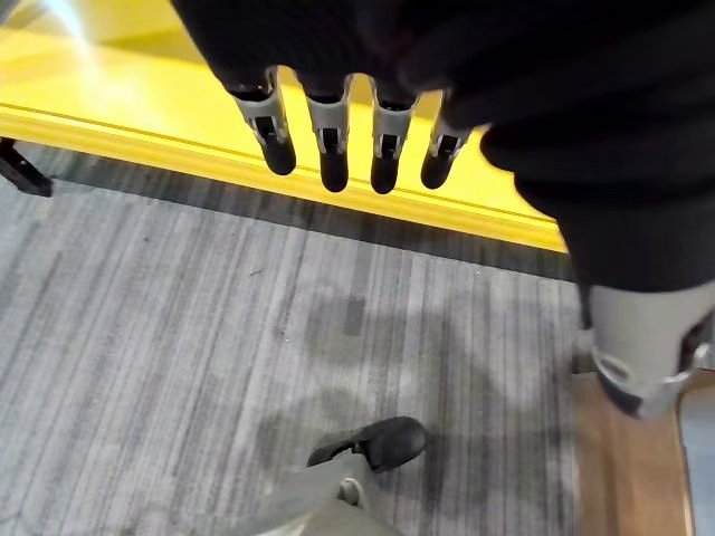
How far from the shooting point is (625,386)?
8.5cm

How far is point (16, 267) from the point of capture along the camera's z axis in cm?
53.8

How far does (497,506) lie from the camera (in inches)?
20.64

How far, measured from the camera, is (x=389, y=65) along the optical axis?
59 mm

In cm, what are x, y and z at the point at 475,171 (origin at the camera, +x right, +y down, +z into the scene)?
(13.4, -14.2, 42.3)

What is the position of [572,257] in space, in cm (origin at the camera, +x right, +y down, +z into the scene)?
(4.5, -0.7, 7.5)

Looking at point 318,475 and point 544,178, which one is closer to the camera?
point 544,178

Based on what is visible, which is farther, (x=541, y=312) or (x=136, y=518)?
(x=541, y=312)

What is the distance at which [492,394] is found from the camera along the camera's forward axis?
22.52 inches

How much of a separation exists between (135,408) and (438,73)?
604 millimetres

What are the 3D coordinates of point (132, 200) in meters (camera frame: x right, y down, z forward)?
(-0.398, -0.150, 0.594)

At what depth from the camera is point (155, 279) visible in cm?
56.1

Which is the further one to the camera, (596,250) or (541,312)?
(541,312)

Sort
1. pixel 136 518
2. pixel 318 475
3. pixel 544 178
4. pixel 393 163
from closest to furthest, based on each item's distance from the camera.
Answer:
pixel 544 178 < pixel 393 163 < pixel 318 475 < pixel 136 518

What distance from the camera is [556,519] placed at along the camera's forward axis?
0.525 m

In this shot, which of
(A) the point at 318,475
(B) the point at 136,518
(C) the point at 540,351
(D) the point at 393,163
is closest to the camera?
(D) the point at 393,163

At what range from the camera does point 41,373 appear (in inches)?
19.79

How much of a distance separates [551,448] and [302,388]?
410 millimetres

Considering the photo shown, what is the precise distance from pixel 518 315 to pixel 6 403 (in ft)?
2.630

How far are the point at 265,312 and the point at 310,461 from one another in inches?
9.32

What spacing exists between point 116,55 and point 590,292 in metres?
0.544

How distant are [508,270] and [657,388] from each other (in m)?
0.600

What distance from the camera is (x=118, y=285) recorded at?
55.2 cm
